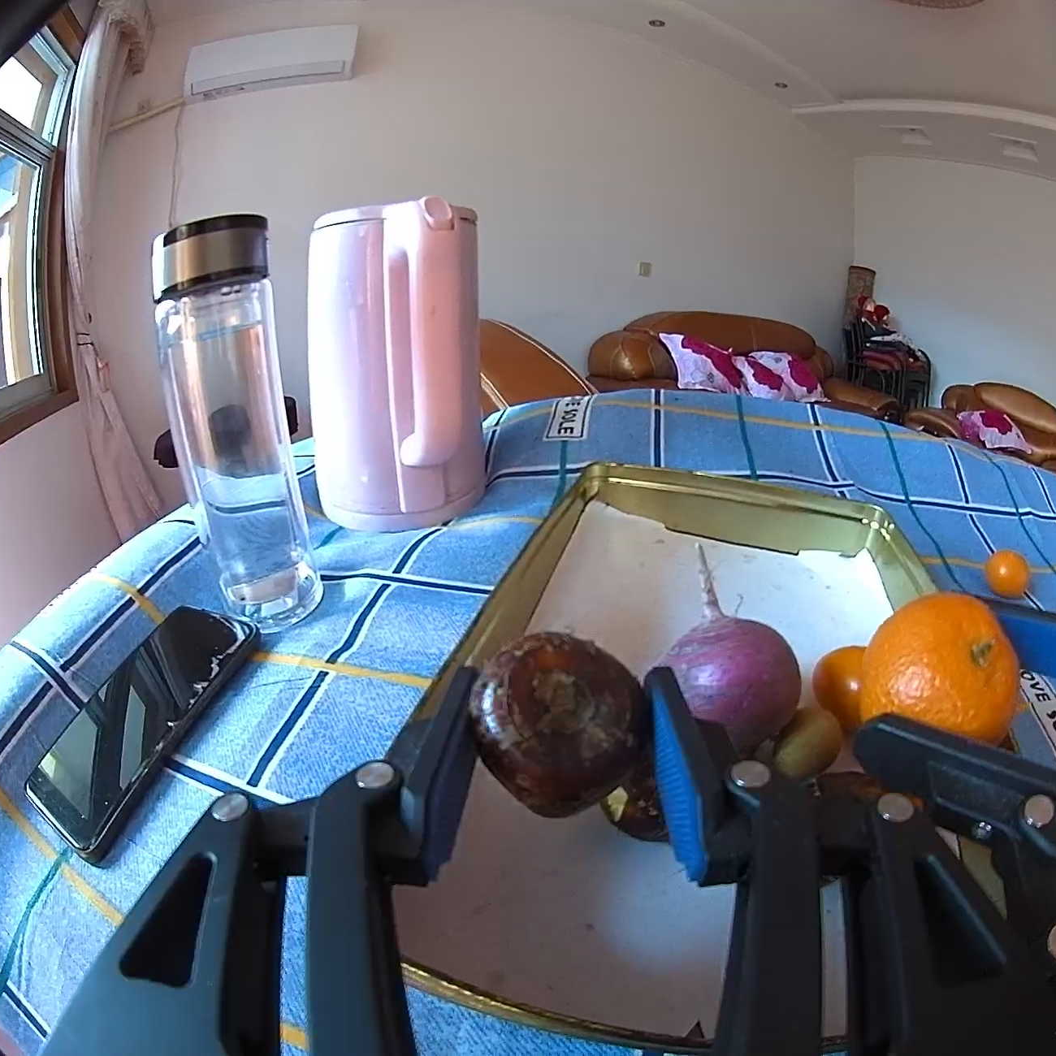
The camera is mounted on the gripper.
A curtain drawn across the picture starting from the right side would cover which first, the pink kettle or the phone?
the pink kettle

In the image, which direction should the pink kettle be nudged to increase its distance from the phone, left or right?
right

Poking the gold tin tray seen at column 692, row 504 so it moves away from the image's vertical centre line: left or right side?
left

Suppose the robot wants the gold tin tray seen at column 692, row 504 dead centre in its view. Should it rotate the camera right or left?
right

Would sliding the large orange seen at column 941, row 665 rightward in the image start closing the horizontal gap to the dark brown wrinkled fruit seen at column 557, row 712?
no

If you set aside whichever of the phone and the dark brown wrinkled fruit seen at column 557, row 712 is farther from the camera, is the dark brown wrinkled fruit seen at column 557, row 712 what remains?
yes

